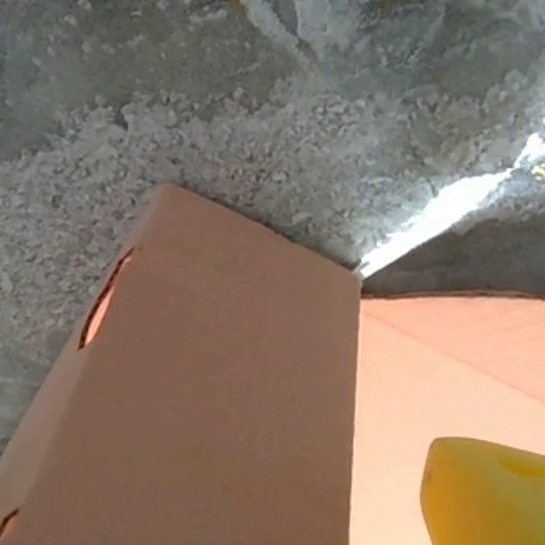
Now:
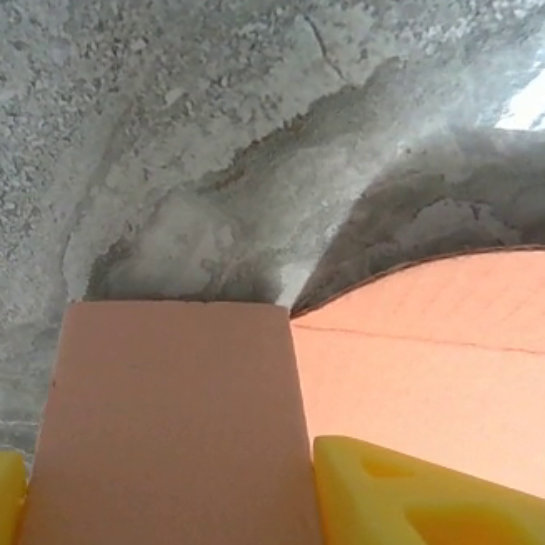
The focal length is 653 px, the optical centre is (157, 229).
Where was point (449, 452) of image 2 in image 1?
hidden
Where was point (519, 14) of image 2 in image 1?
out of view
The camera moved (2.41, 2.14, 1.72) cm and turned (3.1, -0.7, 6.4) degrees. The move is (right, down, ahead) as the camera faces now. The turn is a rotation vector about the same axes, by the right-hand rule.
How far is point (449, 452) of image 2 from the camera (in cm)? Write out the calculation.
Match in image 1: hidden, so can't triangulate
Estimated depth ≈ 13.8 cm
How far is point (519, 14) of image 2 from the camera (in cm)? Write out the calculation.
Match in image 1: out of view, so can't triangulate
Estimated depth ≈ 8.3 cm
